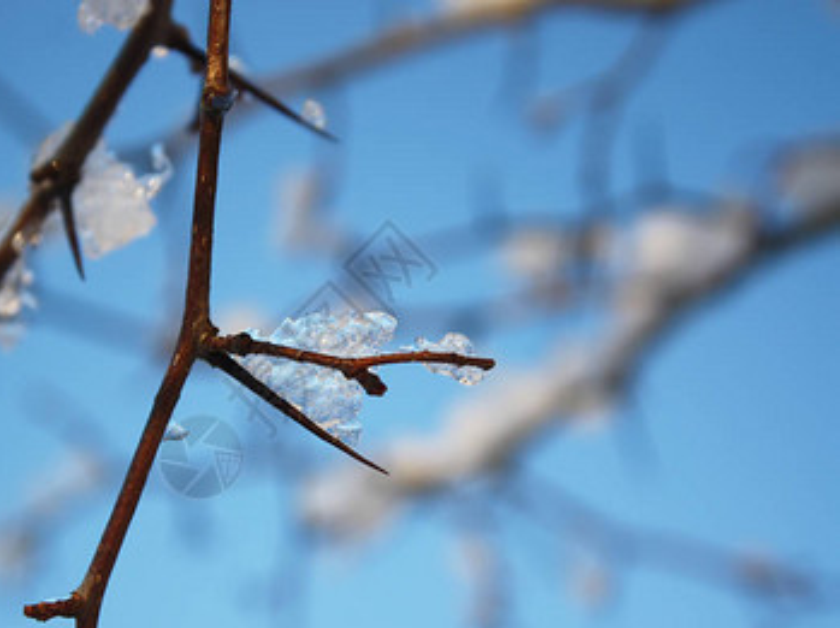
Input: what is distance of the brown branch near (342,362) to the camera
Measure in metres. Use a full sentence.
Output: The distance from the camera to the brown branch near (342,362) is 0.209 m.
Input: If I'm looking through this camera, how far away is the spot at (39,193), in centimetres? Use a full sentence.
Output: The spot at (39,193) is at a depth of 31.3 cm.
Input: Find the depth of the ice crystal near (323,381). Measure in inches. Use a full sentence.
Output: The distance between the lens and the ice crystal near (323,381) is 9.2 in.
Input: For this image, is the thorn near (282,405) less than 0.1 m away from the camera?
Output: no
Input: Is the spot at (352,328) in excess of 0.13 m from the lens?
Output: yes
